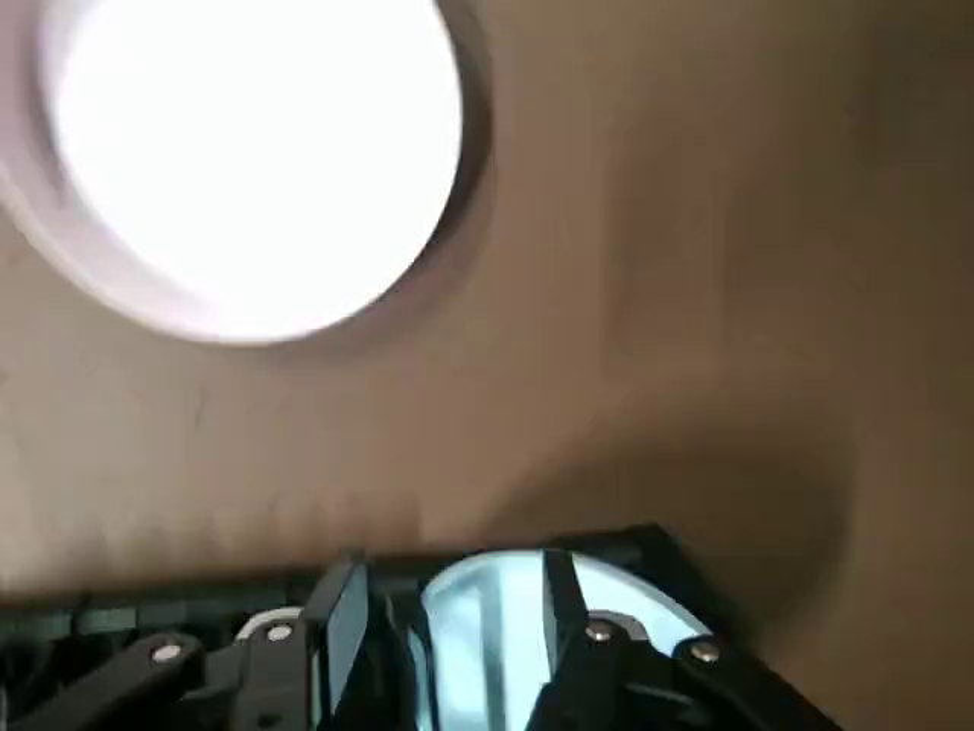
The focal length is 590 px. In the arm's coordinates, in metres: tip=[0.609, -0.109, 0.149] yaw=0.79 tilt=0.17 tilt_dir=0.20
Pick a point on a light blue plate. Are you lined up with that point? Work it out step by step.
Light blue plate: at (524, 602)
Going straight down, the gripper lands at: (431, 418)
Offset right in the image ≈ 0.040 m
Offset up in the image ≈ -0.086 m
Image right, in the arm's axes = (cos(yaw), sin(yaw)) = (cos(0.79), sin(0.79)) = (0.704, 0.710)
Image up, in the arm's axes = (-sin(yaw), cos(yaw)) = (-0.710, 0.704)
Move = offset right × image right + offset up × image up = 0.040 × (0.704, 0.710) + (-0.086) × (-0.710, 0.704) = (0.089, -0.032) m
Goal = tip + move = (0.609, -0.109) + (0.089, -0.032) = (0.698, -0.141) m
Distance to move = √(0.089² + (-0.032)²) = 0.095 m
Lined up (within 0.02 m)? 0.095 ≥ 0.02, so no
